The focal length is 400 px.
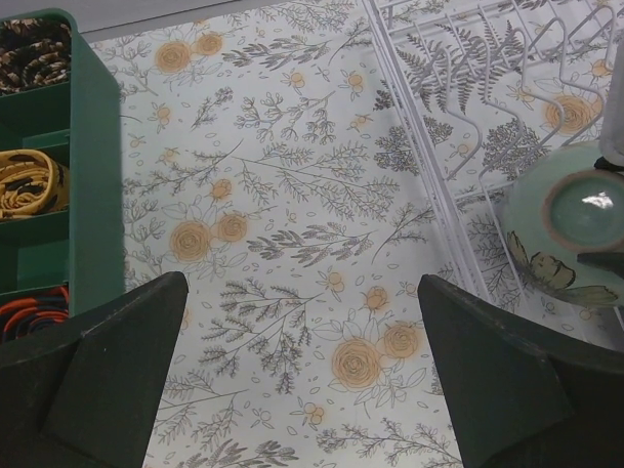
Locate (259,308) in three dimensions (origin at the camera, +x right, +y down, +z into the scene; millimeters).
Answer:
(-45, 65, 347)

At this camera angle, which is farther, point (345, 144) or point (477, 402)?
point (345, 144)

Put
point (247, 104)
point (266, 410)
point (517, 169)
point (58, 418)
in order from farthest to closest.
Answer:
point (247, 104)
point (517, 169)
point (266, 410)
point (58, 418)

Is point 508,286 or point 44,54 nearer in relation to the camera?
point 508,286

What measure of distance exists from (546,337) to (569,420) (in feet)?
0.08

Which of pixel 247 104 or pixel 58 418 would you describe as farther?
pixel 247 104

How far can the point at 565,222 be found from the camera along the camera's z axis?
0.25 metres

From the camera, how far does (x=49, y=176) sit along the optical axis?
12.58 inches

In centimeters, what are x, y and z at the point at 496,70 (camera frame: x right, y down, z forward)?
(17.4, -15.4, 37.8)

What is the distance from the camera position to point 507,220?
296 millimetres

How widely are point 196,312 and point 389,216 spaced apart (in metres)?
0.19

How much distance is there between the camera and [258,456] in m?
0.32

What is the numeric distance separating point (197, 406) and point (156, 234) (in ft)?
0.52

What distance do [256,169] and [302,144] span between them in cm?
4.9

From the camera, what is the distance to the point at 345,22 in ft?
1.34

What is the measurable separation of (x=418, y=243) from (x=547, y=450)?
0.913 ft

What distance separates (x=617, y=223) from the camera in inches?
9.28

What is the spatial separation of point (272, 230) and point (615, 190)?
25.0cm

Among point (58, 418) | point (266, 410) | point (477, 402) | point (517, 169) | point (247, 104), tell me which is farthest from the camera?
point (247, 104)

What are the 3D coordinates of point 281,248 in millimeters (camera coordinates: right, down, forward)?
(-27, 13, 358)

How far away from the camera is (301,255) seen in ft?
1.16

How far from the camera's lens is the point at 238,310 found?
1.142 feet

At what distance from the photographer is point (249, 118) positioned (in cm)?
39.2
